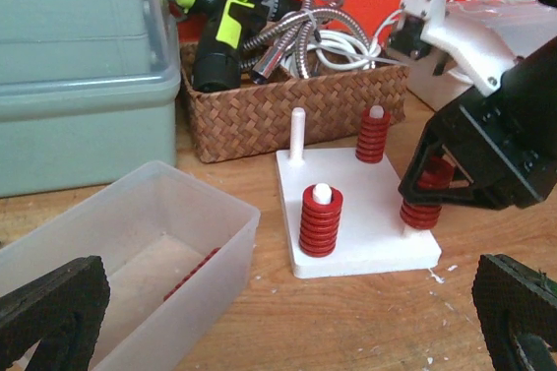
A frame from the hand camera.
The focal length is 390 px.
For alignment with the wicker basket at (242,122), is a rightward move of the end effector required?
A: No
B: Yes
Answer: A
What's the along-axis gap between the gripper tips and the large red spring at (421,217)?
A: 3.6 inches
B: 6.5 inches
Answer: B
What is the current distance between the fingertips and the grey-green box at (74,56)?
A: 5.9 inches
B: 11.8 inches
Answer: B
Which direction and how far sideways to align the fingertips with the large red spring at (421,217)?
A: 3.9 inches left
B: 3.9 inches right
Answer: B
